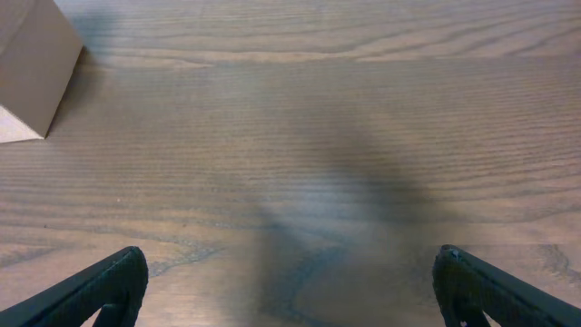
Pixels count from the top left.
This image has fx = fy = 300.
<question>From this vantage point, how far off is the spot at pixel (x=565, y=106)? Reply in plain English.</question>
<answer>Measured from the camera, the spot at pixel (x=565, y=106) is 0.244 m away.</answer>
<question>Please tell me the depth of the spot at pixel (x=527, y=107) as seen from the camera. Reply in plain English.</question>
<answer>The distance from the camera to the spot at pixel (x=527, y=107) is 0.246 m.</answer>
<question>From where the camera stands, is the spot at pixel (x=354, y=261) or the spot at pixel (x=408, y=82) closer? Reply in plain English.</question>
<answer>Of the spot at pixel (x=354, y=261) and the spot at pixel (x=408, y=82), nearest the camera position is the spot at pixel (x=354, y=261).</answer>
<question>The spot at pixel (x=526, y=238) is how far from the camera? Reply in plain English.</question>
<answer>The depth at the spot at pixel (x=526, y=238) is 0.189 m.</answer>
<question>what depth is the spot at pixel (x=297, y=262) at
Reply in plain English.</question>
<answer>In this image, the depth of the spot at pixel (x=297, y=262) is roughly 0.188 m.</answer>
